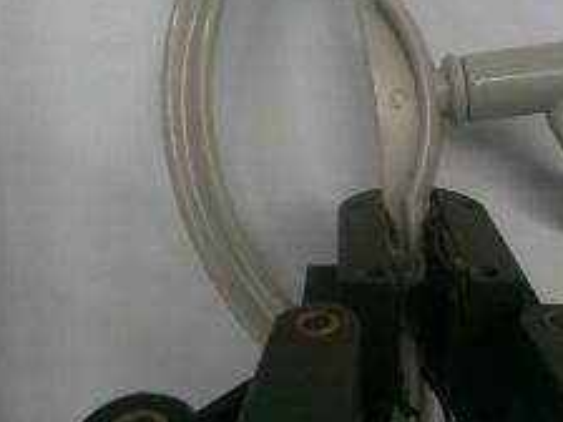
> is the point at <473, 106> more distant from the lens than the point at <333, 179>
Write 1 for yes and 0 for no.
0
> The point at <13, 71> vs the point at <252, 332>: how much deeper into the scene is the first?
~3.9 cm
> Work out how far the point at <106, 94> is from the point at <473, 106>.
~8.4 cm
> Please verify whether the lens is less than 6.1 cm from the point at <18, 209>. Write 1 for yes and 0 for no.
0
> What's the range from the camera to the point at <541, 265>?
~11.5 cm
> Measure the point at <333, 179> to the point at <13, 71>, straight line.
~7.9 cm
